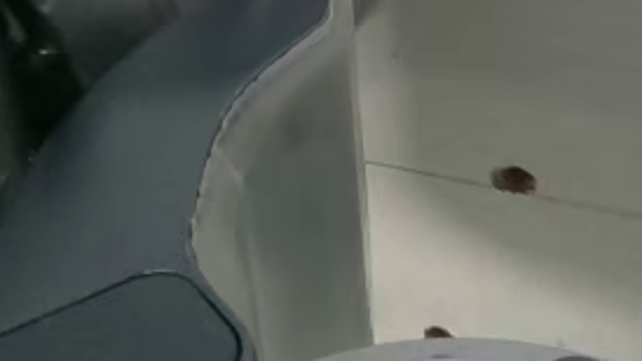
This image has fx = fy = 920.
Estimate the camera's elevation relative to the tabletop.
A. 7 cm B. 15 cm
B
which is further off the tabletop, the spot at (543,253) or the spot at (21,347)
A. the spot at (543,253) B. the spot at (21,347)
B
